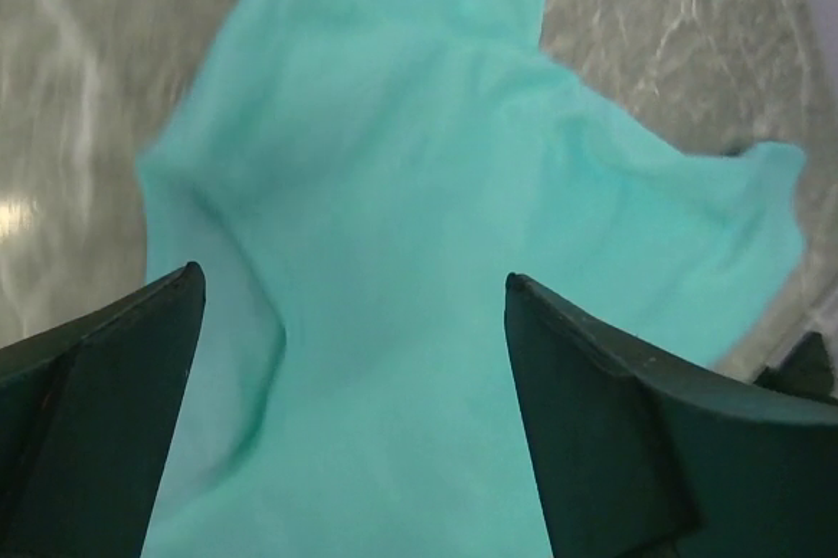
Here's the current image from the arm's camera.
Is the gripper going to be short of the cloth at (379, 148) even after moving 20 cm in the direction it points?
no
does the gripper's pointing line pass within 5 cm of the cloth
no
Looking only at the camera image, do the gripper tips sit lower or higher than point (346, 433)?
higher
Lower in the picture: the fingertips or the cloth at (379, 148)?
the fingertips
